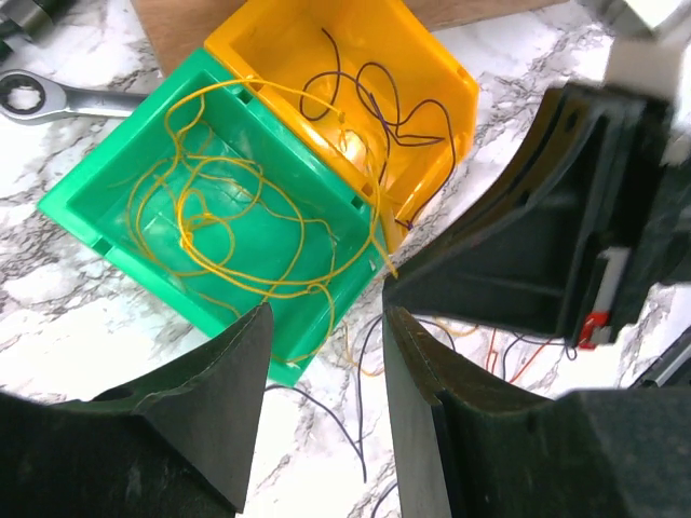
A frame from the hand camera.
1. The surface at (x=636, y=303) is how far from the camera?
162 millimeters
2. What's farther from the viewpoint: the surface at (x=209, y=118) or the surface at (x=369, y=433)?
the surface at (x=369, y=433)
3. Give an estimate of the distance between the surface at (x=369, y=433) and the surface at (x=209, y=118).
269 millimeters
